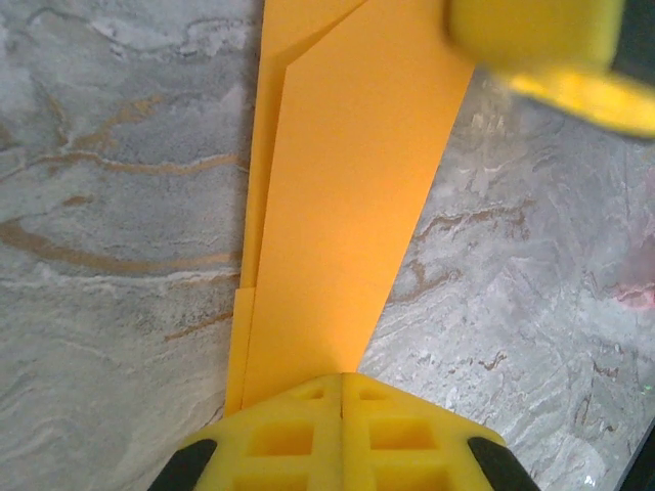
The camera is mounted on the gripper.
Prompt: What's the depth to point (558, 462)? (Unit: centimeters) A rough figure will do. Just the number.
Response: 18

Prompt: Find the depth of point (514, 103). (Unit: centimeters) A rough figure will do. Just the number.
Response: 13

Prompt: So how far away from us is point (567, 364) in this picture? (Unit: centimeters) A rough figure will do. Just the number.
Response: 17

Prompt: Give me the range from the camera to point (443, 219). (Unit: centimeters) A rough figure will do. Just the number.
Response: 11

